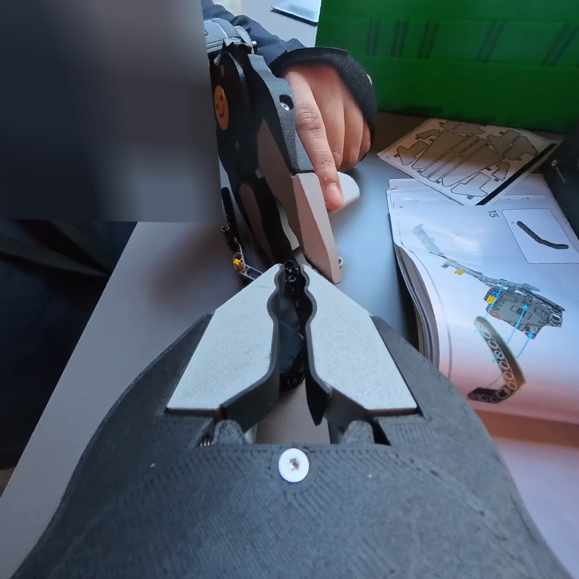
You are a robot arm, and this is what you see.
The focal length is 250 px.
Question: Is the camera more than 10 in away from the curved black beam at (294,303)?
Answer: nope

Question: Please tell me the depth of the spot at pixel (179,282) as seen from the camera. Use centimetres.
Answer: 21.6 cm

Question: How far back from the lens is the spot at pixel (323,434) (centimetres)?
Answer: 15.1 cm

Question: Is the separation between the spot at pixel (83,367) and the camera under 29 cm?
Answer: yep

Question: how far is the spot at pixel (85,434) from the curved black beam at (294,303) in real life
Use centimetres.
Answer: 16.7 cm

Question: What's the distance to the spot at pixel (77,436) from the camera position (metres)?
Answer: 0.170 m

